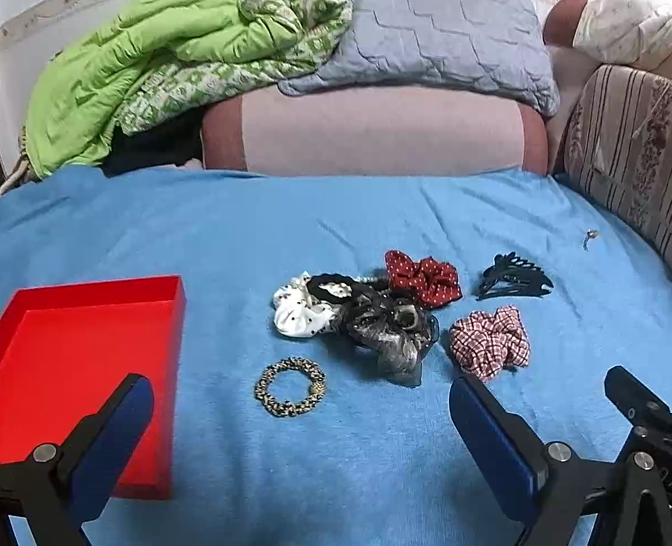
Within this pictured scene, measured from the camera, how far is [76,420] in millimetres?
223

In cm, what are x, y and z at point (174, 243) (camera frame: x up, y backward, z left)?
(4.2, -45.4, 22.7)

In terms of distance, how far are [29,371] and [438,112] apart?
0.804 metres

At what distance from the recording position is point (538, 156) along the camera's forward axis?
705 millimetres

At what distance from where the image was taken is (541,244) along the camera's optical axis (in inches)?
18.96

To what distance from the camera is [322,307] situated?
0.323 metres

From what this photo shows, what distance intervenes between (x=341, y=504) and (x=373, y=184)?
536mm

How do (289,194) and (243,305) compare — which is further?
(289,194)

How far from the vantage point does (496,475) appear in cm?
7.4

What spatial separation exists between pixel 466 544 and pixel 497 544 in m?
0.025

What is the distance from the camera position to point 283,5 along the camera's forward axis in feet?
1.762

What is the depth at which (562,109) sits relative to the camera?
659 millimetres

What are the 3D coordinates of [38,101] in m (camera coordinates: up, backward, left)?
(0.437, -0.548, 0.726)

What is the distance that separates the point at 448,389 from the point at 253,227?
0.347 m

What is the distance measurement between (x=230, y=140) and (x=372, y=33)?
0.369 meters

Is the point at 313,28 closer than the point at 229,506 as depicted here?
No

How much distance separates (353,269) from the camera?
42.7 centimetres

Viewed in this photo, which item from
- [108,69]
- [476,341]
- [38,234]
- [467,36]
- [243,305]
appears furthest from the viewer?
[467,36]

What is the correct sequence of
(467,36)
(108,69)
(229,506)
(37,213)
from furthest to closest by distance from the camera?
(467,36) > (108,69) > (37,213) > (229,506)

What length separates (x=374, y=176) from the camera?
25.91 inches

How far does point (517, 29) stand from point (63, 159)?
1.110 m

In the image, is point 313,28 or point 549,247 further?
point 313,28

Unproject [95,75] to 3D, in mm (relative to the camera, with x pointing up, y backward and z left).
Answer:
(435, -532, 508)
